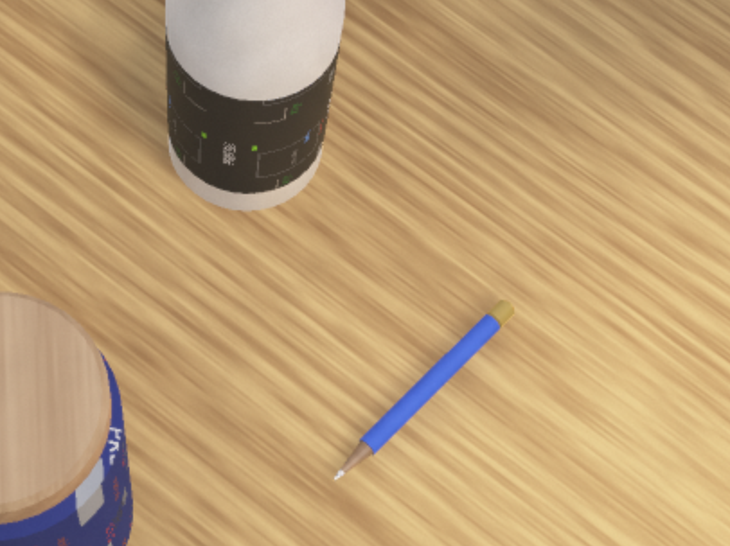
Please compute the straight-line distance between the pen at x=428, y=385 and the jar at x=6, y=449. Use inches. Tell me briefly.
It comes to 7.5 inches.
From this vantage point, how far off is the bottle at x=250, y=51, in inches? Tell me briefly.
Estimated at 20.4 inches.
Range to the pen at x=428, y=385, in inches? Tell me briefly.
Looks like 23.1 inches.
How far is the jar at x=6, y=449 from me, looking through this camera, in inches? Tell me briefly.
It's about 17.3 inches away.
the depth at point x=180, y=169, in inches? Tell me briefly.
24.1 inches from the camera.
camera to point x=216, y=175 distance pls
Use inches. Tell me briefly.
I'd estimate 23.3 inches.
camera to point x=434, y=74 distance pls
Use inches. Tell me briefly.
I'd say 25.4 inches.
